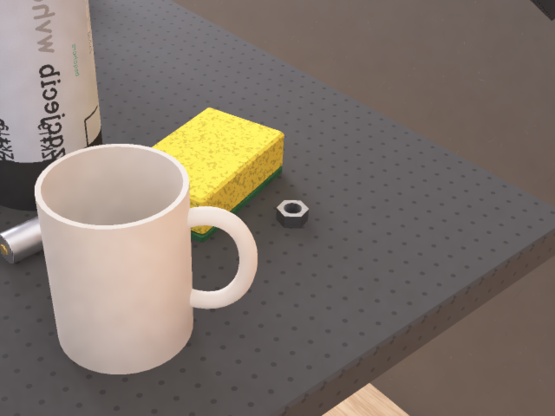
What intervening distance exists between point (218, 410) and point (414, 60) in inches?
31.09

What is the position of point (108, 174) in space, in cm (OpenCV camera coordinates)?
(-9.5, -1.9, 45.5)

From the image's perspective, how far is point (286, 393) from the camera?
1.435 feet

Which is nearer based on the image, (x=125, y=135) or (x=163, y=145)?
(x=163, y=145)

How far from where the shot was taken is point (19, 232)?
1.669 ft

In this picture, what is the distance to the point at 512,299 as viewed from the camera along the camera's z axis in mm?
1142

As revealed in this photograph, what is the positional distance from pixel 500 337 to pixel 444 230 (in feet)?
2.237

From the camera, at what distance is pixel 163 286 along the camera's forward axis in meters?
0.421

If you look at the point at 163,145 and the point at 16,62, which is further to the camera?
the point at 163,145

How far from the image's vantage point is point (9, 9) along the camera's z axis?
0.477m

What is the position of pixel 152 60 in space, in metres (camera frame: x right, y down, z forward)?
(-0.117, -0.139, 0.760)

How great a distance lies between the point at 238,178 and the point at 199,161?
3.0cm

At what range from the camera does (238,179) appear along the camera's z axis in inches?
21.73

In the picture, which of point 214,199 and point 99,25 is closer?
point 214,199

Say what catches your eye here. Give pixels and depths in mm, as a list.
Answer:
- mug (129, 266): 401 mm

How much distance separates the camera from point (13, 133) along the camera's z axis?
0.525m

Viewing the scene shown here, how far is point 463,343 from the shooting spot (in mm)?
1253

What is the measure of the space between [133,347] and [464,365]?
0.931 meters
